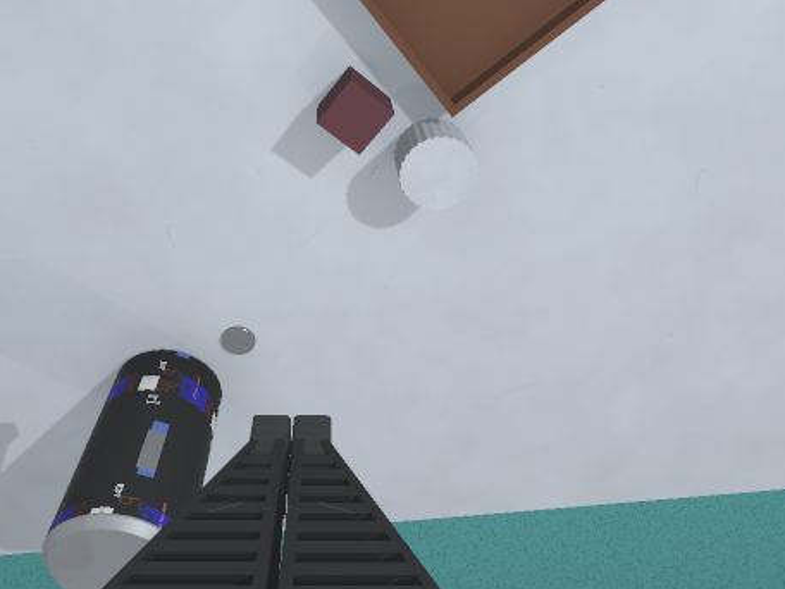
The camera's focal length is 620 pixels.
Query: Next target the block at <355, 111>: what gripper-frame move gets the fingertips there?
Result: Go 1.8 cm right, 2.3 cm up and 16.8 cm forward.
Query: whats the distance to the can at <135, 467> from the gripper fingers
Result: My estimate: 18.8 cm.
Query: What side-to-side motion aligns the claw with the cap at <436, 164>?
Result: 5.7 cm right, roughly.
Query: What's the spacing between the jaw tips and the coin at <238, 340>?
Result: About 23.4 cm from the coin at <238, 340>.
Query: How far past the fingertips, in the pointing direction, is the cap at <436, 164>?
Result: The cap at <436, 164> is 16.7 cm ahead.
